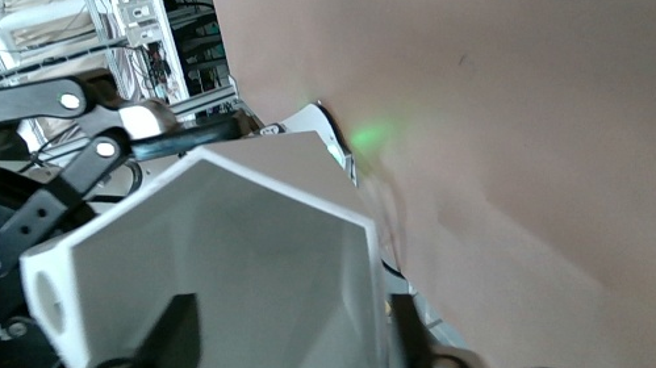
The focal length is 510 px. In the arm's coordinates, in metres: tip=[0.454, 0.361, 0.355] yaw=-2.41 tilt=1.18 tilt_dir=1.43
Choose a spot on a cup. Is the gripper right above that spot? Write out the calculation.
Cup: at (258, 274)
Going straight down, the gripper lands at: (353, 285)
Error right in the picture ≈ -0.025 m
Error up in the picture ≈ -0.008 m, after correcting for the viewing angle (in raw pixels, the point is above the landing spot)
Picture right, in the arm's axes = (cos(yaw), sin(yaw)) = (cos(-2.41), sin(-2.41)) = (-0.744, -0.668)
Picture up, in the arm's axes = (-sin(yaw), cos(yaw)) = (0.668, -0.744)
Move = error right × picture right + error up × picture up = -0.025 × (-0.744, -0.668) + (-0.008) × (0.668, -0.744) = (0.013, 0.023) m
Goal = tip + move = (0.454, 0.361) + (0.013, 0.023) = (0.467, 0.384) m
Length of the move = √(0.013² + 0.023²) = 0.026 m
Lined up (within 0.02 m)? 0.026 ≥ 0.02, so no
